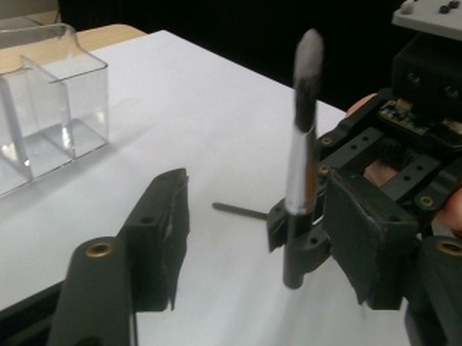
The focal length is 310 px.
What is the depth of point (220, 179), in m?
0.322
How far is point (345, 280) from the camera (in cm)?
26.5
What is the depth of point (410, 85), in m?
0.160
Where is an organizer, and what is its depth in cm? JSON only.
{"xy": [15, 82], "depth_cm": 21.0}
